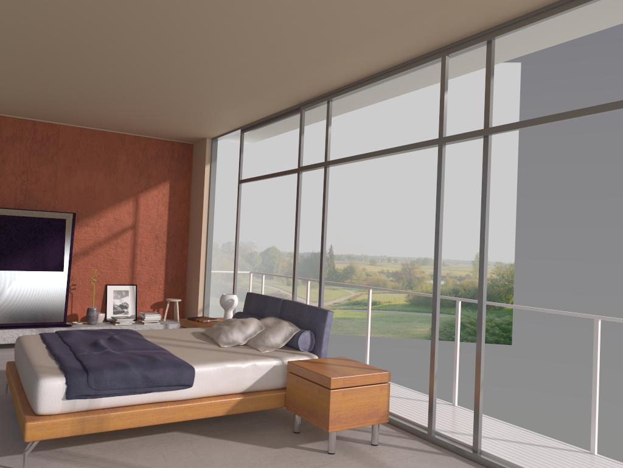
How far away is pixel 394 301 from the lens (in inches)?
971

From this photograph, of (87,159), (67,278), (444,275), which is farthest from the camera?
(444,275)

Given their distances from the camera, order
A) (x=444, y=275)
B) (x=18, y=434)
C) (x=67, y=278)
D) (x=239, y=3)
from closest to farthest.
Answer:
(x=239, y=3)
(x=18, y=434)
(x=67, y=278)
(x=444, y=275)

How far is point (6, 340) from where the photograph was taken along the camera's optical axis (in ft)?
22.9

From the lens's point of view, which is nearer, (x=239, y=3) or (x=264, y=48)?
(x=239, y=3)

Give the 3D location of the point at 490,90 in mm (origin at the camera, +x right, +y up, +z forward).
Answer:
(1328, 1062, 3998)

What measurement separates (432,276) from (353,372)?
21071 millimetres

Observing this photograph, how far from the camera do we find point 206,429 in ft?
14.2

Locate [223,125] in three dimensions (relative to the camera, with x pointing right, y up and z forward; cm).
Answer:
(-123, 151, 755)

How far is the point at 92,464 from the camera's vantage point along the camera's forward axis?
140 inches

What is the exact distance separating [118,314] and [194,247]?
1521mm

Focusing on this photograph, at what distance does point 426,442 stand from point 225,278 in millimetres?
22012

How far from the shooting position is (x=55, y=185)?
308 inches

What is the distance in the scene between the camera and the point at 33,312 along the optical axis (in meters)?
7.23

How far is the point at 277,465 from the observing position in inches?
145

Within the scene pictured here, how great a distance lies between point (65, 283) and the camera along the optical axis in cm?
747

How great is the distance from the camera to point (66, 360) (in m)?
3.93

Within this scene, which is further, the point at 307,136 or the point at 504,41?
the point at 307,136

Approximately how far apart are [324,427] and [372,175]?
2168cm

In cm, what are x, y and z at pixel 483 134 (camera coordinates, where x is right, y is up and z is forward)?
(127, 73, 398)

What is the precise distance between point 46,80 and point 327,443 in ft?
15.4

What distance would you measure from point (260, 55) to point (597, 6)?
261 cm
